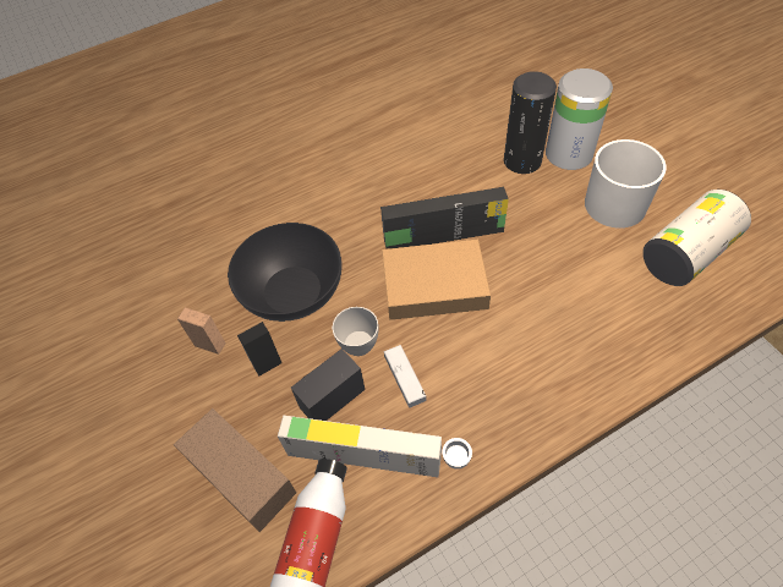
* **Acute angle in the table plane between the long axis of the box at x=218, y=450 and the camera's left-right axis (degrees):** 41 deg
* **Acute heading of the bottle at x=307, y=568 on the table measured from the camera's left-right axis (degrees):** 77 deg
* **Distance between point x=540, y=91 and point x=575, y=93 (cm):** 4.8 cm
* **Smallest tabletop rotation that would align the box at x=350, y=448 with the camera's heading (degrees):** 76 deg
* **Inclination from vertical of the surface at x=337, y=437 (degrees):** 89 deg
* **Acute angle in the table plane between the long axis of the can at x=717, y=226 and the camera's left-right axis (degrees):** 40 deg
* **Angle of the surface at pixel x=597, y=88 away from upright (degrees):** 89 deg
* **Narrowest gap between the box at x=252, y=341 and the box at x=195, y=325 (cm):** 4.6 cm
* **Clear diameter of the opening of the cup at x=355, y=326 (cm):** 4.9 cm
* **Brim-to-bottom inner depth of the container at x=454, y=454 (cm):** 1.0 cm
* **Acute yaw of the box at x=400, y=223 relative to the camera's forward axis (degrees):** 85 deg
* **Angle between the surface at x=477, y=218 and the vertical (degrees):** 0 deg
